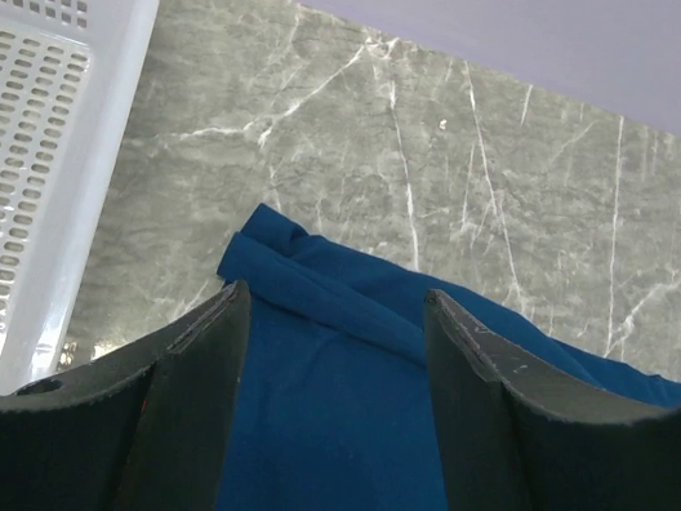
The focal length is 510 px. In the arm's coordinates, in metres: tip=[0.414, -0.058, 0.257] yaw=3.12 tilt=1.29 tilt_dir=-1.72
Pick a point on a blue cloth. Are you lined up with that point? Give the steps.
Blue cloth: at (333, 461)
Spot straight below the gripper: (207, 376)
Gap right in the image: about 0.096 m
Gap up in the image: about -0.054 m
Image right, in the arm's axes = (cos(yaw), sin(yaw)) = (cos(3.12), sin(3.12)) = (-1.000, 0.022)
Image up, in the arm's axes = (-sin(yaw), cos(yaw)) = (-0.022, -1.000)
Move = gap right * image right + gap up * image up = 0.096 * (-1.000, 0.022) + (-0.054) * (-0.022, -1.000) = (-0.095, 0.056) m
Goal = tip + move = (0.414, -0.058) + (-0.095, 0.056) = (0.319, -0.002) m
Length of the move = sqrt((-0.095)^2 + 0.056^2) = 0.110 m
Lined up (within 0.02 m)? 0.110 >= 0.02, so no
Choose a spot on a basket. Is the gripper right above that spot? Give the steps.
Basket: at (52, 3)
Spot straight below the gripper: (207, 376)
Gap right in the image: about -0.144 m
Gap up in the image: about 0.244 m
Image right, in the arm's axes = (cos(yaw), sin(yaw)) = (cos(3.12), sin(3.12)) = (-1.000, 0.022)
Image up, in the arm's axes = (-sin(yaw), cos(yaw)) = (-0.022, -1.000)
Move = gap right * image right + gap up * image up = -0.144 * (-1.000, 0.022) + 0.244 * (-0.022, -1.000) = (0.139, -0.247) m
Goal = tip + move = (0.414, -0.058) + (0.139, -0.247) = (0.553, -0.305) m
Length of the move = sqrt(0.139^2 + (-0.247)^2) = 0.283 m
Lined up (within 0.02 m)? 0.283 >= 0.02, so no
